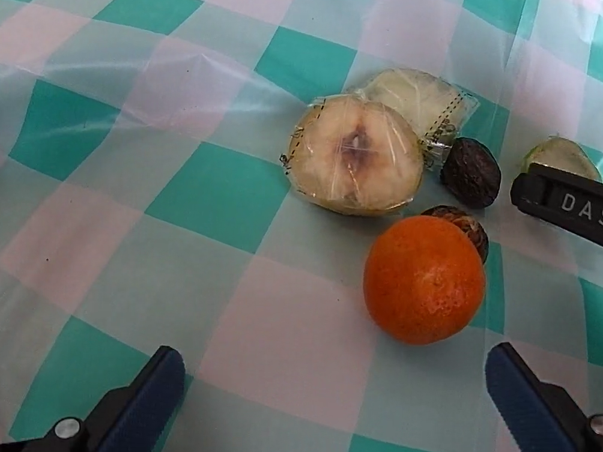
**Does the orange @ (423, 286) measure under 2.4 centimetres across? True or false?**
false

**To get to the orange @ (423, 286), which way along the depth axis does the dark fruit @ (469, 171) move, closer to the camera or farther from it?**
closer

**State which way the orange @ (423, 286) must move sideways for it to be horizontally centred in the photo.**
left

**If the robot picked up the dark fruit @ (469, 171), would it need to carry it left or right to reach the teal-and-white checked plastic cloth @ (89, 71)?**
left

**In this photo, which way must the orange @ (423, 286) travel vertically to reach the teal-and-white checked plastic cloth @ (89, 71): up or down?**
up

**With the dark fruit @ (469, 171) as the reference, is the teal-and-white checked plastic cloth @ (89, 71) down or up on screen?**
up

